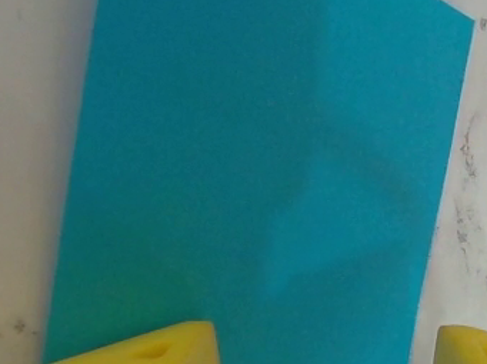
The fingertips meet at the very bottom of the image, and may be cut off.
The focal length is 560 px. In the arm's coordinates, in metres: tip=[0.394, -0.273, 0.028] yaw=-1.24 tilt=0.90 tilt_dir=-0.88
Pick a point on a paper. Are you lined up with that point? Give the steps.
Paper: pixel (280, 153)
Spot straight below the gripper: (261, 322)
Offset right in the picture ≈ 0.005 m
Offset up in the picture ≈ 0.032 m
Picture right, in the arm's axes = (cos(yaw), sin(yaw)) = (cos(-1.24), sin(-1.24)) = (0.325, -0.946)
Picture up, in the arm's axes = (-sin(yaw), cos(yaw)) = (0.946, 0.325)
Move = offset right · picture right + offset up · picture up = 0.005 · (0.325, -0.946) + 0.032 · (0.946, 0.325) = (0.032, 0.006) m
Target = tip + move = (0.394, -0.273) + (0.032, 0.006) = (0.426, -0.267) m
Distance to move = √(0.032² + 0.006²) = 0.033 m
Lined up (within 0.02 m)? 0.033 ≥ 0.02, so no
